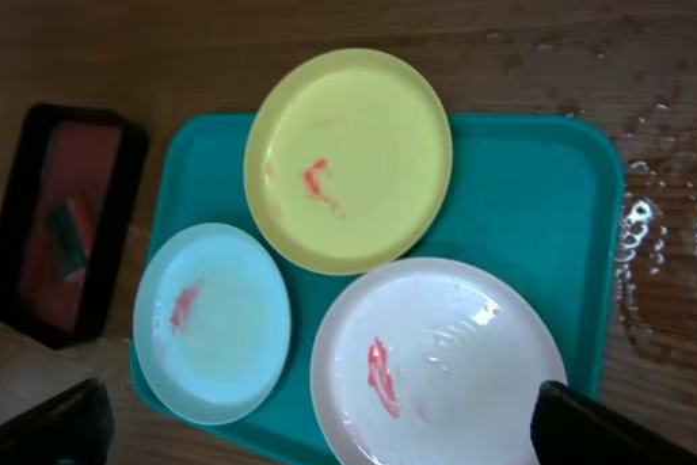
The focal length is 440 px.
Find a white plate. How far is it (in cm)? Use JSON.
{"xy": [460, 366], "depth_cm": 32.6}
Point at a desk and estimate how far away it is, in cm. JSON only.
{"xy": [656, 232], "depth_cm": 29.1}
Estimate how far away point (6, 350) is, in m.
0.57
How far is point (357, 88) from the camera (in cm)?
37.4
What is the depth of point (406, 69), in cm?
34.2
